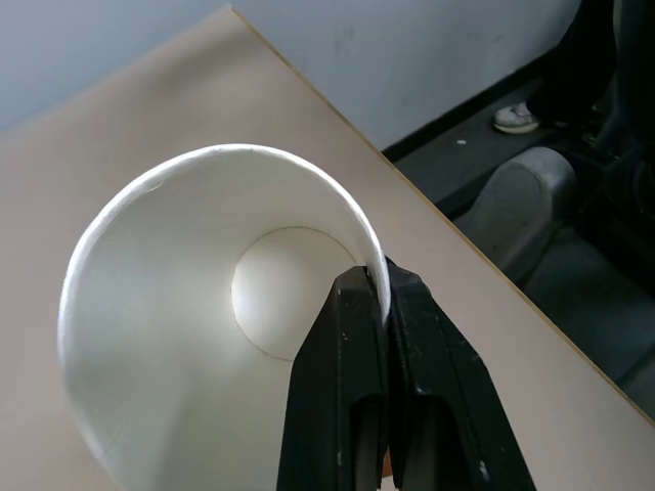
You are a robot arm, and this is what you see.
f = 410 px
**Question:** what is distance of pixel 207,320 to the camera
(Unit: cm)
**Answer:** 13.2 cm

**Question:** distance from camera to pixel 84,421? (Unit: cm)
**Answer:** 7.7 cm

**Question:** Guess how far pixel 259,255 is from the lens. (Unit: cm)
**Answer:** 14.2 cm

